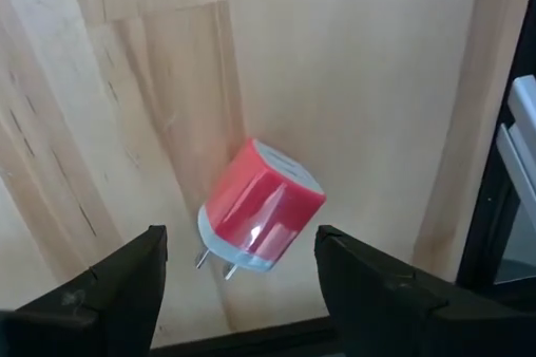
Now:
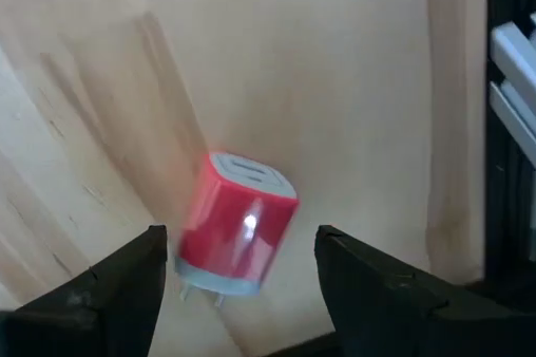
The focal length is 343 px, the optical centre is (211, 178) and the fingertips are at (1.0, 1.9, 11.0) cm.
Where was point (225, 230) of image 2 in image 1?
[257, 210]
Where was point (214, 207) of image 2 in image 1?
[251, 188]
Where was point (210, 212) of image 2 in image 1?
[247, 192]
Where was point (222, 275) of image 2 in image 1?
[242, 249]
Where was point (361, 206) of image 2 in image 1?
[365, 211]
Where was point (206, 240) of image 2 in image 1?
[237, 216]
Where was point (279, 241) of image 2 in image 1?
[301, 229]
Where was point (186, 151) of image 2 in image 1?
[225, 132]
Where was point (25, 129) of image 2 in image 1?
[84, 85]
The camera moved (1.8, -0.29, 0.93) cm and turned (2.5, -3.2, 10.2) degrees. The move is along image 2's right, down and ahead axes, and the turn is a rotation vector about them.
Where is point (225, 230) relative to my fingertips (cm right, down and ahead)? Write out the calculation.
In image 1: (257, 210)
Lens distortion: small
Without the rotation = (257, 210) rotated by (-2.5, 3.2, -10.2) degrees = (283, 215)
Parallax in x = 283 - 225 = 58 px
Pixels from centre = 283 - 211 = 72 px
Depth = (focal length * move right - pixels from centre * move ahead) / parallax = (343 * 1.8 - 72 * 0.93) / 58 = (617.4 - 66.96) / 58 = 550.44 / 58 = 9.5 cm
Right of the camera = (x - centre x) * depth / focal length = (225 - 211) * 9.5 / 343 = 0.4 cm
Down from the camera = (y - centre y) * depth / focal length = (230 - 178) * 9.5 / 343 = 1.4 cm
Offset = (right, down, depth) - fingertips = (0.4, 1.4, 9.5) - (1.0, 1.9, 11.0) = (-0.6, -0.5, -1.5) cm
Between the fingers? yes
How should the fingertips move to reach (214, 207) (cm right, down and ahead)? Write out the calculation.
In image 1: (251, 188)
Lens distortion: small
Without the rotation = (251, 188) rotated by (-2.5, 3.2, -10.2) degrees = (273, 194)
Parallax in x = 273 - 214 = 59 px
Pixels from centre = 273 - 211 = 62 px
Depth = (focal length * move right - pixels from centre * move ahead) / parallax = (343 * 1.8 - 62 * 0.93) / 59 = (617.4 - 57.66) / 59 = 559.74 / 59 = 9.5 cm
Right of the camera = (x - centre x) * depth / focal length = (214 - 211) * 9.5 / 343 = 0.1 cm
Down from the camera = (y - centre y) * depth / focal length = (207 - 178) * 9.5 / 343 = 0.8 cm
Offset = (right, down, depth) - fingertips = (0.1, 0.8, 9.5) - (1.0, 1.9, 11.0) = (-0.9, -1.1, -1.5) cm
Between the fingers? maybe
